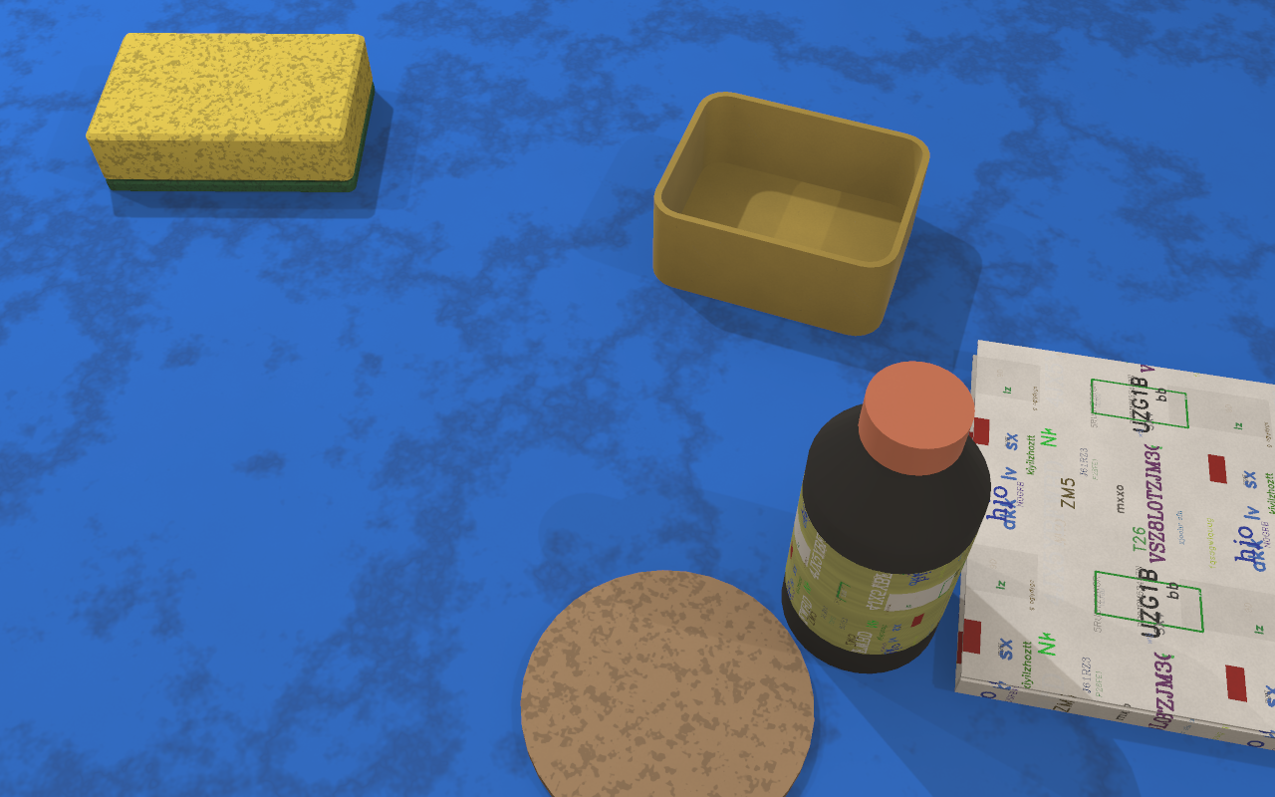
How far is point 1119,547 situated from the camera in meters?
0.44

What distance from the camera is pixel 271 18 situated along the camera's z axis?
634mm

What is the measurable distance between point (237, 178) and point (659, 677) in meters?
0.29

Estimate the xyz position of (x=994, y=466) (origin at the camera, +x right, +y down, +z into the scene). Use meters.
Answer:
(0.130, 0.025, 0.462)

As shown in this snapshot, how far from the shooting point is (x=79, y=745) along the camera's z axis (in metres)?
0.41

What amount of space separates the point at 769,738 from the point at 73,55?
469 mm

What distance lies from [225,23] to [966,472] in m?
0.45

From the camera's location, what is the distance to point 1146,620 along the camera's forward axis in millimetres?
426

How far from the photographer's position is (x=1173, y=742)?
1.348ft

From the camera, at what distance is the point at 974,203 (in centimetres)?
55.7

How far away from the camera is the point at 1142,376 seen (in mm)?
487

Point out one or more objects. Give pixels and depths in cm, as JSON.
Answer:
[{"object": "sponge", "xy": [234, 113], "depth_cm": 54.3}, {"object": "bottle", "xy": [886, 520], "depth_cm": 35.8}]

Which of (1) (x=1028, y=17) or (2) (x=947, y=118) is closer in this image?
(2) (x=947, y=118)

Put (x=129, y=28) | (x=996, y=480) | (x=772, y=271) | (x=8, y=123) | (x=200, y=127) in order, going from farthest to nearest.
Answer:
(x=129, y=28), (x=8, y=123), (x=200, y=127), (x=772, y=271), (x=996, y=480)

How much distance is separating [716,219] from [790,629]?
0.19 metres

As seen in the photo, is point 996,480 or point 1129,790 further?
point 996,480

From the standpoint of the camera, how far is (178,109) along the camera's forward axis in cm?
54.5

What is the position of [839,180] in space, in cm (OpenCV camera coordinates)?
(8.8, -9.5, 55.3)
